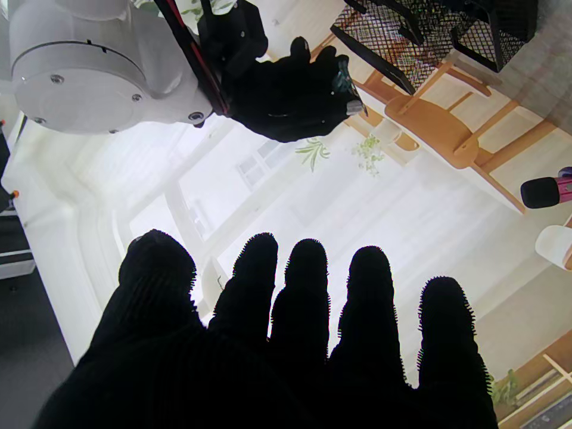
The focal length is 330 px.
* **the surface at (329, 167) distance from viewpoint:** 57.0 cm.
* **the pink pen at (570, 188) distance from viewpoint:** 17.0 cm.
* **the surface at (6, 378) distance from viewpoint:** 231.5 cm.
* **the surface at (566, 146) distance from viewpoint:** 40.8 cm.
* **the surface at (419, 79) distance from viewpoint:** 31.4 cm.
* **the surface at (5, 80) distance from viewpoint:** 21.4 cm.
